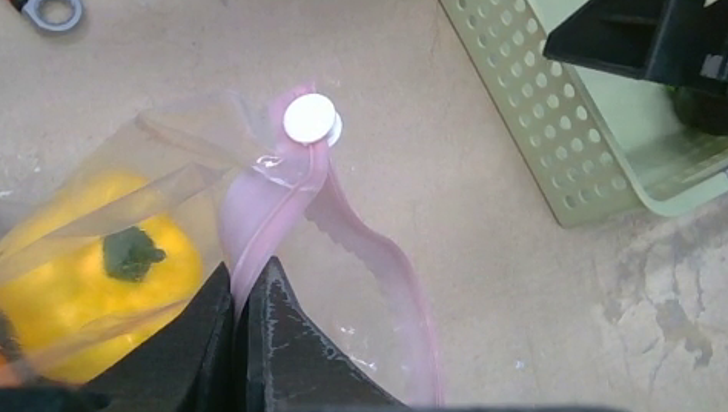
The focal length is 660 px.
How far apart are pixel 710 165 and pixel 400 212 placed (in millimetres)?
196

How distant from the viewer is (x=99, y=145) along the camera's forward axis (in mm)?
358

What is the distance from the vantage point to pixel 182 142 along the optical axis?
36.7 cm

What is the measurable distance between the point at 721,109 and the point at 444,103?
7.58 inches

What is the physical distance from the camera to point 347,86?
0.426 m

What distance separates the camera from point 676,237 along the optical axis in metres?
0.489

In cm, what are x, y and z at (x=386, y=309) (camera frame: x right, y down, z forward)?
(1.2, 6.0, 39.7)

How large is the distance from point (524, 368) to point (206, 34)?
283 millimetres

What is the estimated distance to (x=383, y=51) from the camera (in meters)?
0.443

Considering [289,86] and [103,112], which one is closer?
[103,112]

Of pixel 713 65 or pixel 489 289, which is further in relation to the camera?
pixel 489 289

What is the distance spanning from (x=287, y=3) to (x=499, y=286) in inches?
8.93

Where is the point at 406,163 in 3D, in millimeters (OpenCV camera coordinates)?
(25, -28, 427)

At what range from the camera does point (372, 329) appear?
39.1 centimetres

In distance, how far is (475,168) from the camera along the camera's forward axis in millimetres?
445

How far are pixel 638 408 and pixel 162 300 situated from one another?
13.05 inches

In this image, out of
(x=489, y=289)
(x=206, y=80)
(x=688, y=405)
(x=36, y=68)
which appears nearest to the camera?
(x=36, y=68)

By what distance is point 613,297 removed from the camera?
456 millimetres

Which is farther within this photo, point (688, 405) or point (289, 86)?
point (688, 405)

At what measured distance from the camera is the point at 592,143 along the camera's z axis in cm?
39.5

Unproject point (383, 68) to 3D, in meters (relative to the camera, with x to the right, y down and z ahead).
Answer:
(0.012, -0.092, 0.440)

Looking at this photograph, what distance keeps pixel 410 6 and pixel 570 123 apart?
0.139m

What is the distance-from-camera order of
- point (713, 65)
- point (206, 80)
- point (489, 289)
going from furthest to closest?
point (489, 289)
point (206, 80)
point (713, 65)
